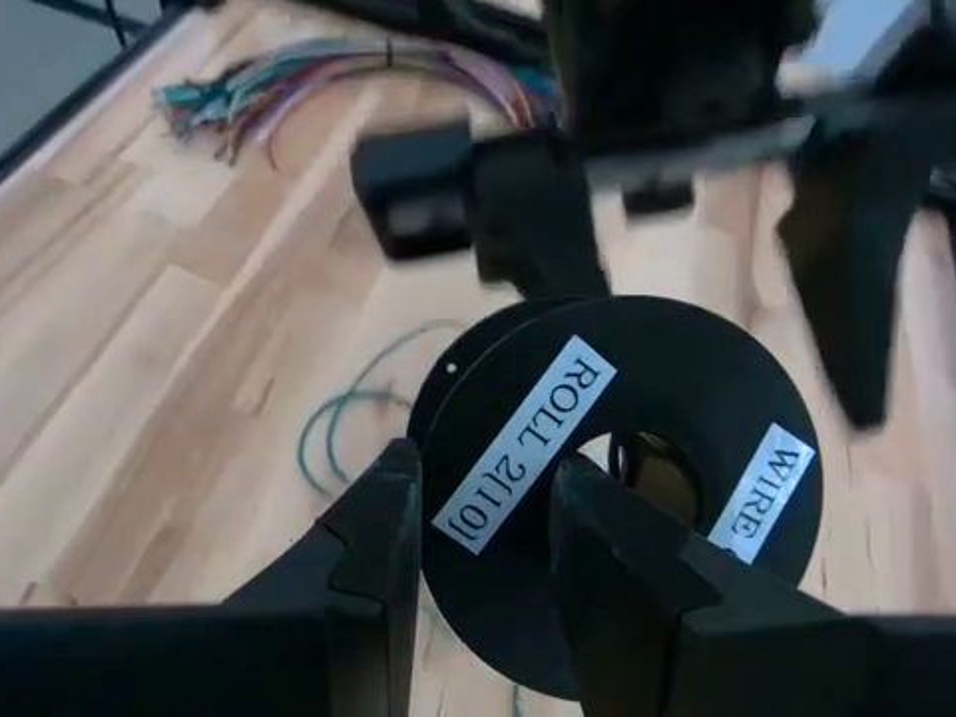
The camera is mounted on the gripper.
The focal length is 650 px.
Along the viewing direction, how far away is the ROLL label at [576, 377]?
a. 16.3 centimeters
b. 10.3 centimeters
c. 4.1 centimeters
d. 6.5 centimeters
b
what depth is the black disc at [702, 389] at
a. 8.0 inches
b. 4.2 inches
b
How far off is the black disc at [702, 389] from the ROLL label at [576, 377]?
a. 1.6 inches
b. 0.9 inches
b
